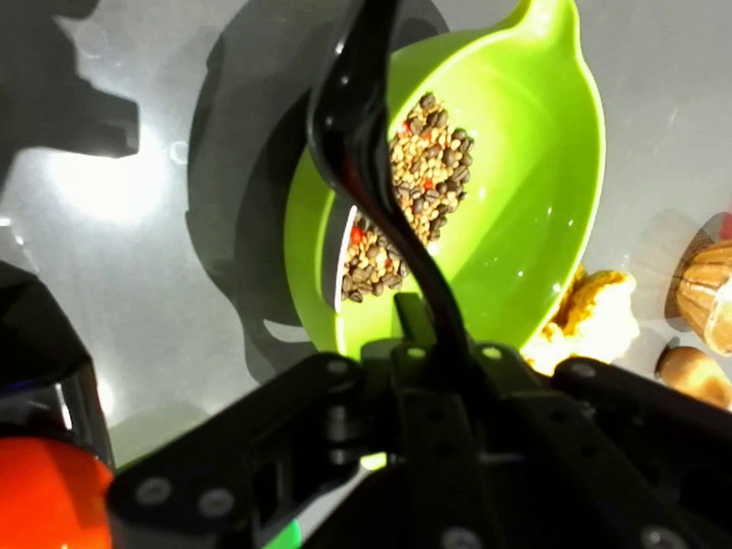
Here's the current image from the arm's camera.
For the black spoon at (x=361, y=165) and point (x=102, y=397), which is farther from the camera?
point (x=102, y=397)

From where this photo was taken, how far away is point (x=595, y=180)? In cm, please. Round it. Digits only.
31

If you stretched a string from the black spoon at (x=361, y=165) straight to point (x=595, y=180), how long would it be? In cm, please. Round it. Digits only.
22

